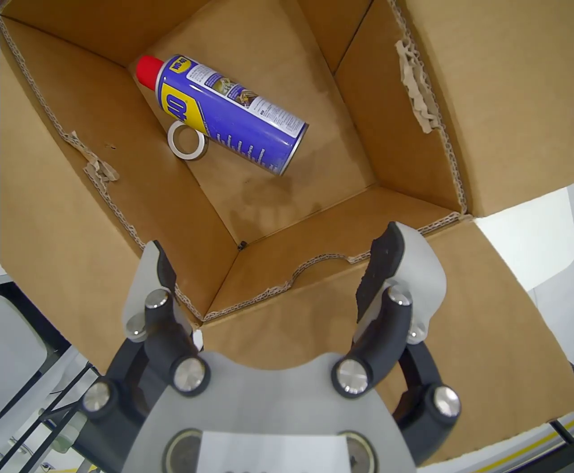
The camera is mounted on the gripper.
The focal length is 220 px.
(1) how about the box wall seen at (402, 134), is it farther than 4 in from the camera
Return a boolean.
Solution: True
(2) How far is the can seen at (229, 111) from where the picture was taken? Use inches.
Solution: ~8.4 in
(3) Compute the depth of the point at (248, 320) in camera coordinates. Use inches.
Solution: ~7.1 in
